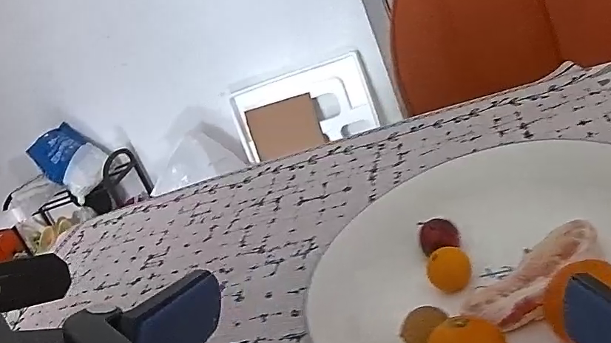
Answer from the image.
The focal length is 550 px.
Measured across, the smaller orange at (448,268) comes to 2.4 cm.
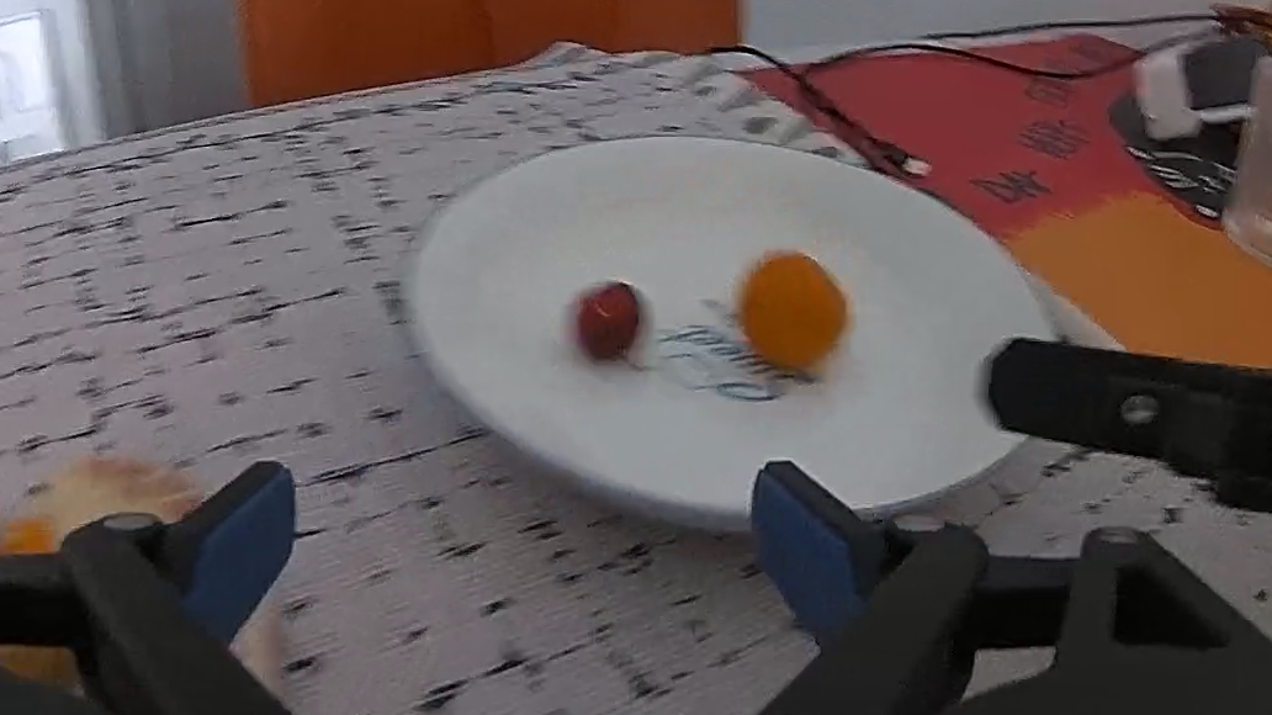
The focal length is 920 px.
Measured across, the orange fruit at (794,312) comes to 3.6 cm.
